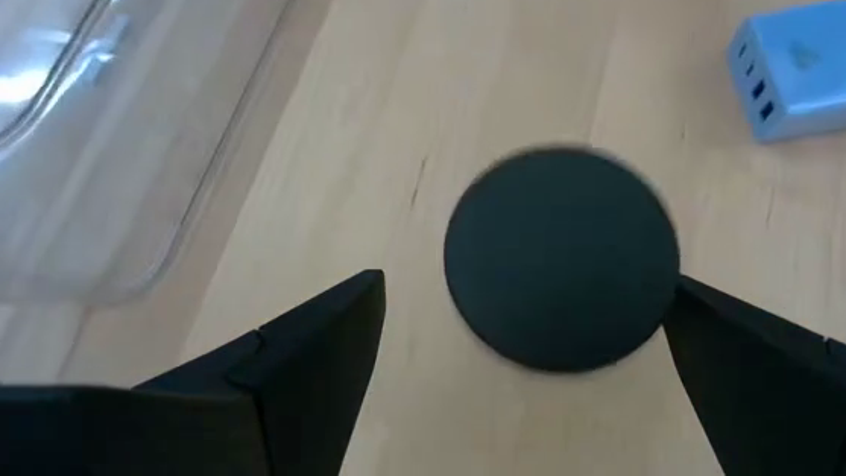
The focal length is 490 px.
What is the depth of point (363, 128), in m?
0.226
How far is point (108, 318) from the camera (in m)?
0.210
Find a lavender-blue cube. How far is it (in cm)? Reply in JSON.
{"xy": [833, 70], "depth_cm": 18.0}
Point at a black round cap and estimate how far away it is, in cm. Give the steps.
Pixel: (564, 256)
Endpoints: (445, 260), (678, 260)
Size in the image = 678 - 445 = 233 px
Physical size: about 4.4 cm
Depth = focal length * physical size / size in the image = 490 * 4.4 / 233 = 9.3 cm
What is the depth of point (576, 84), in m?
0.221
